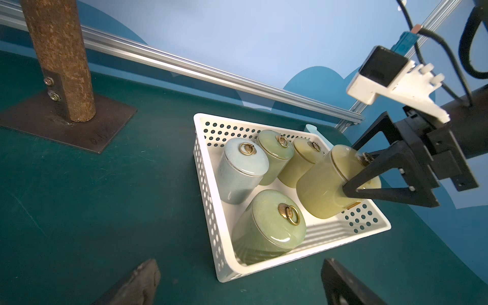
Question: What's the forward offset of the large green canister at 269,227 from the fingertips along the tool axis?
(a) 174 mm
(b) 83 mm
(c) 19 mm
(d) 40 mm
Answer: (b)

Question: What's the forward offset of the pale blue canister at 243,169 from the fingertips along the tool axis?
(a) 156 mm
(b) 297 mm
Answer: (a)

Question: What's the forward offset of the yellow-olive glazed ceramic tea canister at 319,185 from the fingertips along the tool axis?
(a) 140 mm
(b) 290 mm
Answer: (a)

Question: What's the forward offset of the smaller green canister at 274,150 from the fingertips along the tool axis?
(a) 120 mm
(b) 35 mm
(c) 222 mm
(d) 65 mm
Answer: (c)

Question: Which way is the smaller green canister at 274,150 from the fingertips, left or right, and how far?
(a) 61 mm left
(b) 61 mm right
Answer: (b)

Question: Before grasping the large green canister at 269,227, should you move the gripper right?
(a) Yes
(b) No
Answer: (a)

